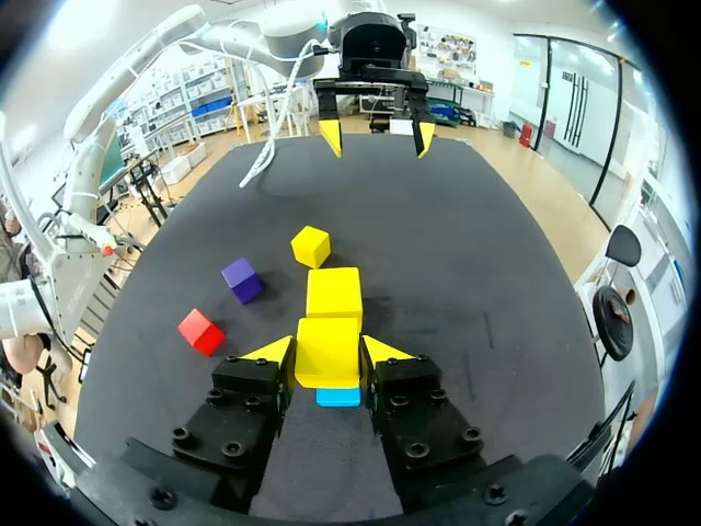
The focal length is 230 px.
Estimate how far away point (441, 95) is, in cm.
304.2
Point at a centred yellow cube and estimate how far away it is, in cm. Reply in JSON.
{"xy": [312, 241], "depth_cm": 24.2}
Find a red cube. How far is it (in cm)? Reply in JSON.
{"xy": [203, 334], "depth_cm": 17.3}
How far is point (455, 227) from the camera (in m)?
0.286
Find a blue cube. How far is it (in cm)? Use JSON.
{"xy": [239, 274], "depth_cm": 21.6}
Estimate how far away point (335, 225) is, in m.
0.303
